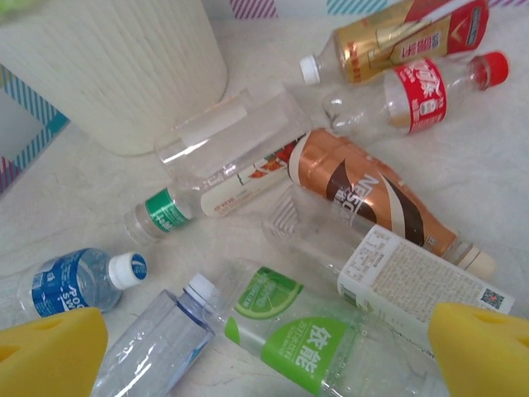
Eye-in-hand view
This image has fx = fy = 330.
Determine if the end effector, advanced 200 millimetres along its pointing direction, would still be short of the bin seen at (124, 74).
Yes.
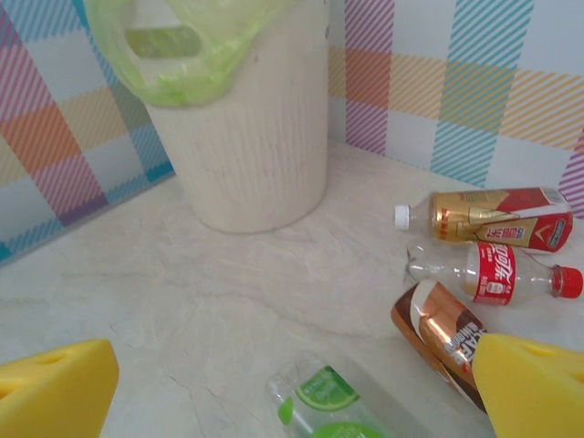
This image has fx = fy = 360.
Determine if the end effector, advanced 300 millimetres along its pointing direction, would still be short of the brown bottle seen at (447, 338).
No.
